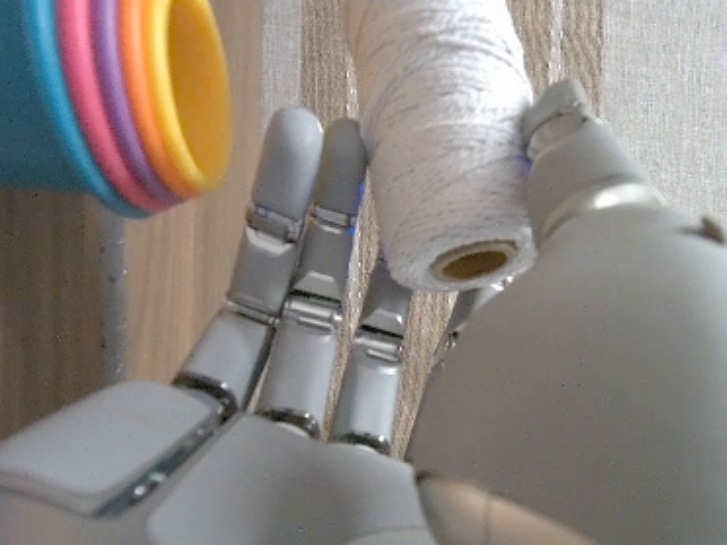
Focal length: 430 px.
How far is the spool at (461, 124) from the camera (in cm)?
11.2
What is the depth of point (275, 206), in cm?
10.6
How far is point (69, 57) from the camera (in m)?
0.09
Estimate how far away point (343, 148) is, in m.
0.12
